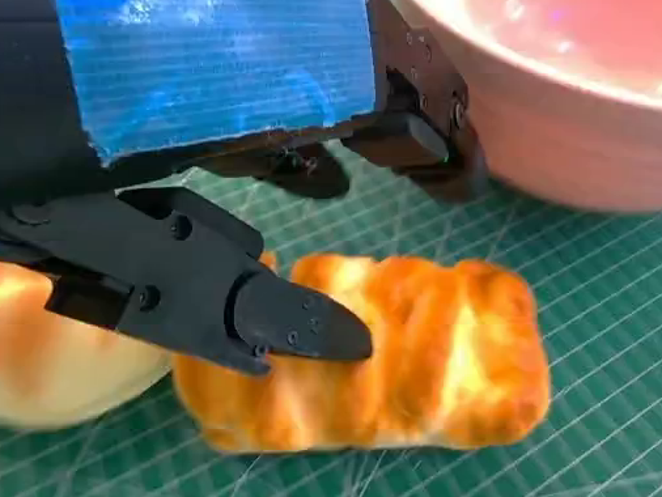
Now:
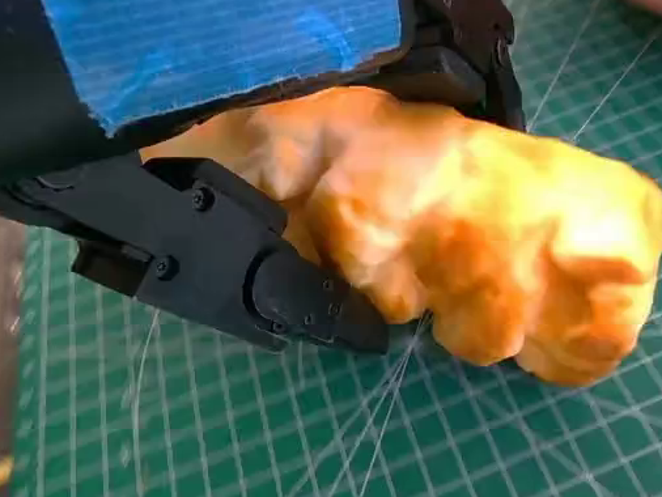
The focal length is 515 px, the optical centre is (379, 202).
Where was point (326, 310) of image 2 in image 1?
on the gripper
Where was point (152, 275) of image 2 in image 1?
on the gripper
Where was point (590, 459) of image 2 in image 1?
out of view
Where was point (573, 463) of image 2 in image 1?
out of view
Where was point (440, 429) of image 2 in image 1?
out of view
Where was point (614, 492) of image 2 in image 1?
out of view
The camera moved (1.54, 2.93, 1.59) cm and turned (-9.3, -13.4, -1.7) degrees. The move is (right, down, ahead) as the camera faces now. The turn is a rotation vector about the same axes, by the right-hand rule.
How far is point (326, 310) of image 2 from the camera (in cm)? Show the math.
Match in image 1: it moves with the camera, so can't triangulate
Depth: about 10.3 cm
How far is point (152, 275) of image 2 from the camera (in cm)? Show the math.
Match in image 1: it moves with the camera, so can't triangulate
Depth: about 7.6 cm
